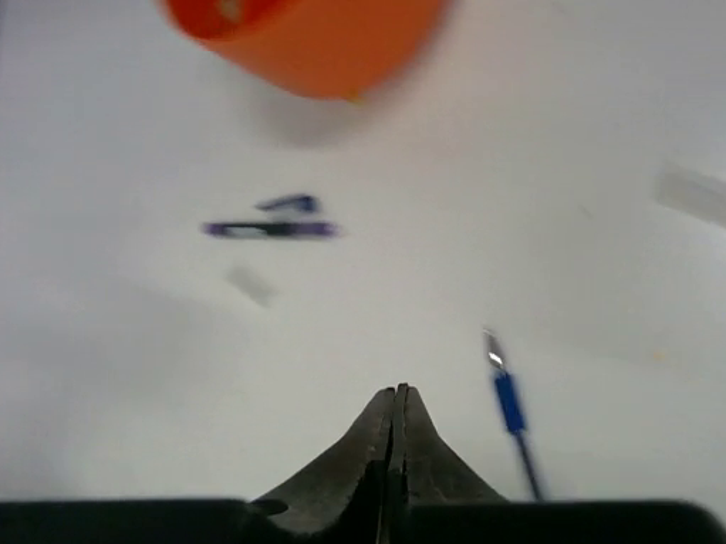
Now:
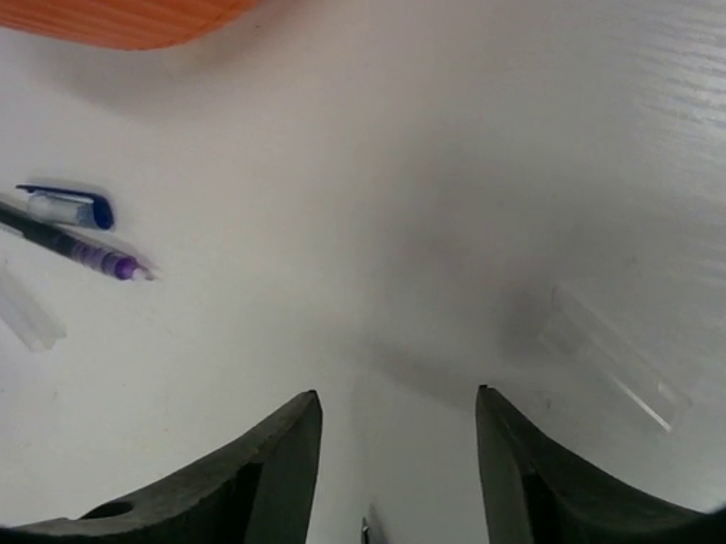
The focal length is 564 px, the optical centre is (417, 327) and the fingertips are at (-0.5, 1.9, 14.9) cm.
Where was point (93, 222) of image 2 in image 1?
[305, 211]
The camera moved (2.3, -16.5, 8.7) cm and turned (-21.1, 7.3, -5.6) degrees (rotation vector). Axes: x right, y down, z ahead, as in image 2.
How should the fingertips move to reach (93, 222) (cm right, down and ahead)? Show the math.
Match in image 1: (305, 211)
Lens distortion: small
With the camera's turn undone = (305, 211) rotated by (21.1, -7.3, 5.6) degrees = (227, -63)
Shift in y = -63 - 222 = -285 px
Pixels from centre = -63 - 327 = -390 px
Depth = (focal length · move down - pixels from centre · move ahead) / shift = (564 · (-16.5) - (-390) · 8.7) / (-285) = (-9306 - (-3393)) / (-285) = -5913 / (-285) = 20.7 cm
Right of the camera ≈ -12.0 cm
Down from the camera ≈ -3.9 cm
Offset = (right, down, depth) - fingertips = (-12.0, -3.9, 20.7) - (-0.5, 1.9, 14.9) = (-11.5, -5.8, 5.8) cm
Between the fingers? no
